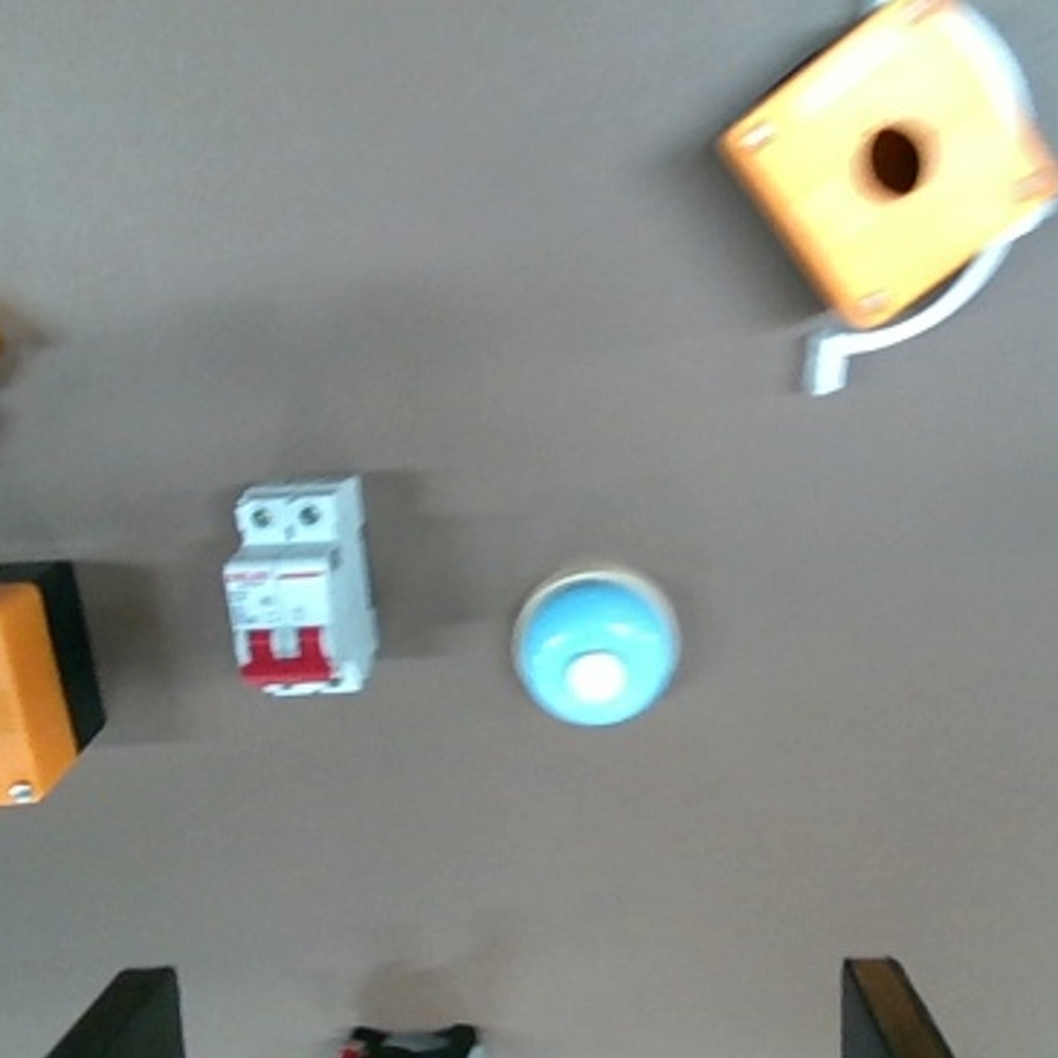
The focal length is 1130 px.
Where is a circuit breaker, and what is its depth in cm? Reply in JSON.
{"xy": [300, 592], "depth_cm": 39.1}
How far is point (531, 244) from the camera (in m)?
0.414
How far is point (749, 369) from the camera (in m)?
0.428
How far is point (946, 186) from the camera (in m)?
0.347
